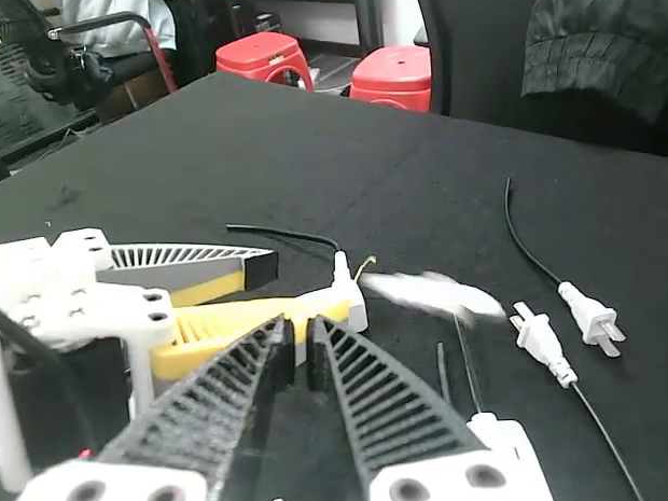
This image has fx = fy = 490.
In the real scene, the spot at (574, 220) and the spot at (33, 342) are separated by 13.0 inches, point to point.
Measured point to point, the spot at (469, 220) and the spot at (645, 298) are 4.7 inches apart.
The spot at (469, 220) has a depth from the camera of 14.2 inches.
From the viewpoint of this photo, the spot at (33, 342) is 4.5 inches away.
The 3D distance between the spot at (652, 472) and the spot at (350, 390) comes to 7.9 inches.
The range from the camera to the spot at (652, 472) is 8.8 inches.
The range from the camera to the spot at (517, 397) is 10.2 inches.
